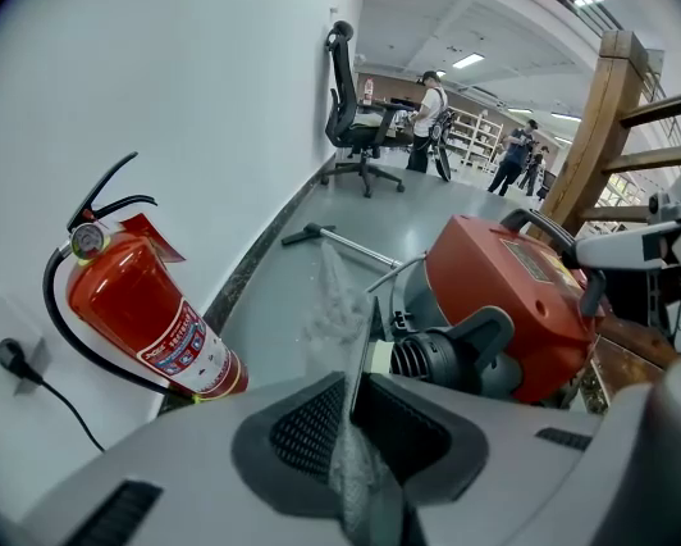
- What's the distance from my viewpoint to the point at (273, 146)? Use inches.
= 27.2
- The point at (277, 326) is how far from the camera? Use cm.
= 54.6
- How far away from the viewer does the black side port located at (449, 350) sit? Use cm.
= 11.7
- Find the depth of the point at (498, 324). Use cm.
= 8.9
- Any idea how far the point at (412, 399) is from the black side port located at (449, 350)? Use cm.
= 6.8
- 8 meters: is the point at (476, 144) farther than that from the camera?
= Nope.
